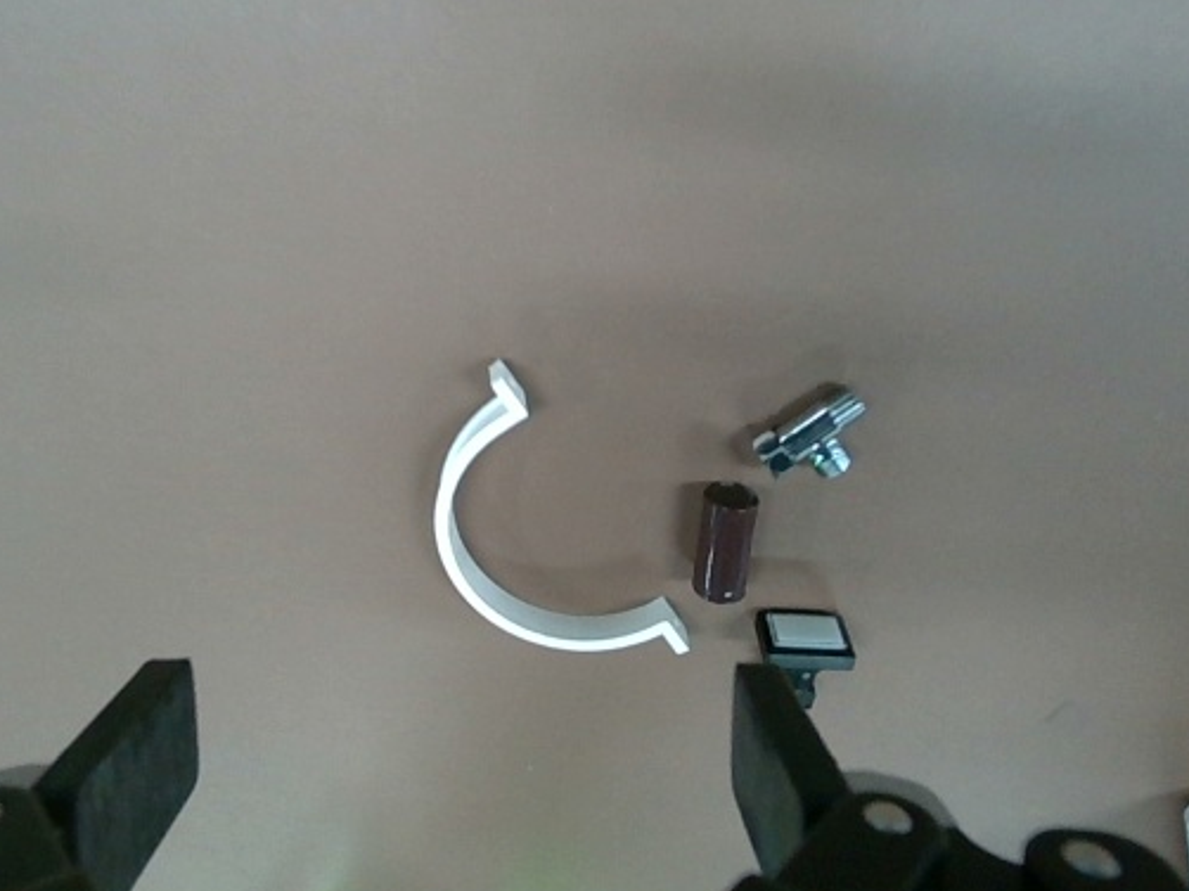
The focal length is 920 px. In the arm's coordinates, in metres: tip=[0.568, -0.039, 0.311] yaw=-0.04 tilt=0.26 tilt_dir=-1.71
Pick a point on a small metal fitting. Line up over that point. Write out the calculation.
Small metal fitting: at (806, 434)
Where the gripper would land: (516, 277)
Error right in the image ≈ 0.149 m
Error up in the image ≈ -0.081 m
Image right, in the arm's axes = (cos(yaw), sin(yaw)) = (cos(-0.04), sin(-0.04)) = (0.999, -0.040)
Image up, in the arm's axes = (-sin(yaw), cos(yaw)) = (0.040, 0.999)
Move = error right × image right + error up × image up = 0.149 × (0.999, -0.040) + (-0.081) × (0.040, 0.999) = (0.146, -0.087) m
New position = tip + move = (0.568, -0.039) + (0.146, -0.087) = (0.714, -0.126) m
Length of the move = √(0.146² + (-0.087)²) = 0.170 m
Lined up already (within 0.02 m)? 0.170 ≥ 0.02, so no
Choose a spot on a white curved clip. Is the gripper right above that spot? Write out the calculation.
White curved clip: at (652, 619)
Where the gripper would land: (516, 277)
Error right in the image ≈ 0.074 m
Error up in the image ≈ -0.198 m
Image right, in the arm's axes = (cos(yaw), sin(yaw)) = (cos(-0.04), sin(-0.04)) = (0.999, -0.040)
Image up, in the arm's axes = (-sin(yaw), cos(yaw)) = (0.040, 0.999)
Move = error right × image right + error up × image up = 0.074 × (0.999, -0.040) + (-0.198) × (0.040, 0.999) = (0.066, -0.201) m
New position = tip + move = (0.568, -0.039) + (0.066, -0.201) = (0.634, -0.240) m
Length of the move = √(0.066² + (-0.201)²) = 0.212 m
Lined up (within 0.02 m)? 0.212 ≥ 0.02, so no
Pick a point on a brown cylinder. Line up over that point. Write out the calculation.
Brown cylinder: at (721, 565)
Where the gripper would land: (516, 277)
Error right in the image ≈ 0.109 m
Error up in the image ≈ -0.157 m
Image right, in the arm's axes = (cos(yaw), sin(yaw)) = (cos(-0.04), sin(-0.04)) = (0.999, -0.040)
Image up, in the arm's axes = (-sin(yaw), cos(yaw)) = (0.040, 0.999)
Move = error right × image right + error up × image up = 0.109 × (0.999, -0.040) + (-0.157) × (0.040, 0.999) = (0.103, -0.161) m
New position = tip + move = (0.568, -0.039) + (0.103, -0.161) = (0.671, -0.200) m
Length of the move = √(0.103² + (-0.161)²) = 0.191 m
Lined up already (within 0.02 m)? 0.191 ≥ 0.02, so no
